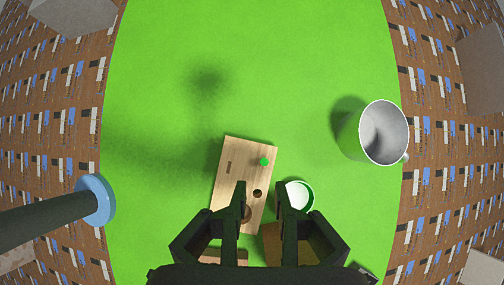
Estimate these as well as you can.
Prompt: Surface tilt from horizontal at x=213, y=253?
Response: 89°

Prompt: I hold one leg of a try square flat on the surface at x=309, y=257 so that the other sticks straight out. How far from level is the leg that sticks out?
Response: 0°

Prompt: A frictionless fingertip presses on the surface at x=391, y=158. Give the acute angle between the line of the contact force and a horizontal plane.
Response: 2°

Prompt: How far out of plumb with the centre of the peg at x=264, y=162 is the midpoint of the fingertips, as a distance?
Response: 2.0 cm

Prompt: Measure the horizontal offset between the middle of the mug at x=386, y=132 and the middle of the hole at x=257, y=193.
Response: 16.9 cm

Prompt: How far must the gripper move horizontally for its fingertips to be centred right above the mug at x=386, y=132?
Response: 16.1 cm

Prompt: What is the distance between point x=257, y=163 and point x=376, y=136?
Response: 19.0 cm

